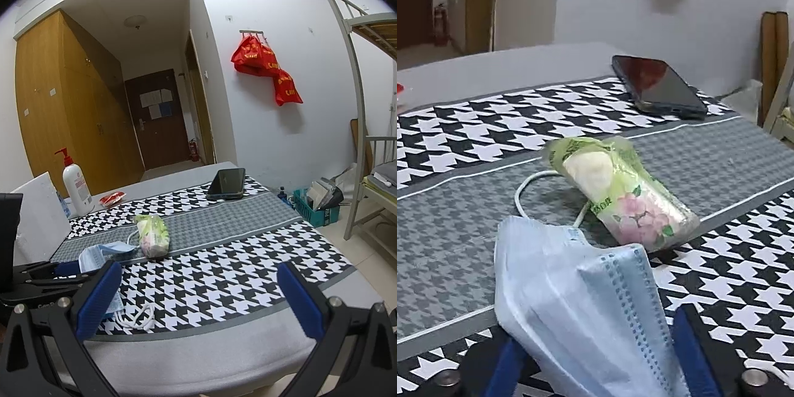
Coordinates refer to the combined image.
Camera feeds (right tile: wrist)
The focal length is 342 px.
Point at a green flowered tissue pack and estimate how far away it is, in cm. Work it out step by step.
Pixel: (626, 193)
Opposite edges: (573, 136), (672, 245)
Span in the image = √((672 − 573)² + (245 − 136)²) = 147 px
True span ≈ 8.3 cm
Depth = focal length × true span ÷ span in the image = 342 × 8.3 ÷ 147 = 19.3 cm
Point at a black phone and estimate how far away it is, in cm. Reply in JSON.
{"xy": [662, 87], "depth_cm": 35.0}
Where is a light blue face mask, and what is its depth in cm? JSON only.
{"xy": [592, 325], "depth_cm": 9.6}
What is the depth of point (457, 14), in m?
2.414
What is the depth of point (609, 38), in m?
1.293
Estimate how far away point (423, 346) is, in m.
0.132
